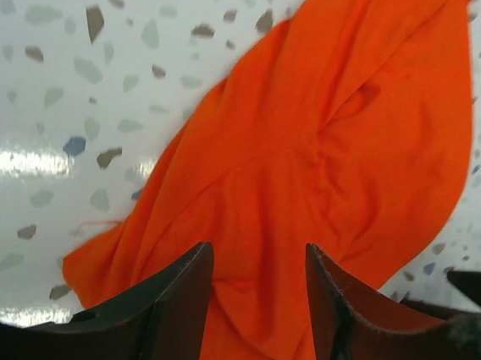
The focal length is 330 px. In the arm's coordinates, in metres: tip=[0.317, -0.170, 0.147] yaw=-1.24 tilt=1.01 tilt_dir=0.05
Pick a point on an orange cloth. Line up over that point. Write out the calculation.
Orange cloth: pixel (330, 142)
Where the gripper would land: (201, 242)
Gap right in the image ≈ 0.112 m
Gap up in the image ≈ 0.089 m
Image right, in the arm's axes = (cos(yaw), sin(yaw)) = (cos(-1.24), sin(-1.24)) = (0.325, -0.946)
Image up, in the arm's axes = (-sin(yaw), cos(yaw)) = (0.946, 0.325)
Move = gap right × image right + gap up × image up = 0.112 × (0.325, -0.946) + 0.089 × (0.946, 0.325) = (0.121, -0.077) m
Target = tip + move = (0.317, -0.170) + (0.121, -0.077) = (0.438, -0.247) m
Length of the move = √(0.121² + (-0.077)²) = 0.143 m
Already lined up (within 0.02 m)? 0.143 ≥ 0.02, so no
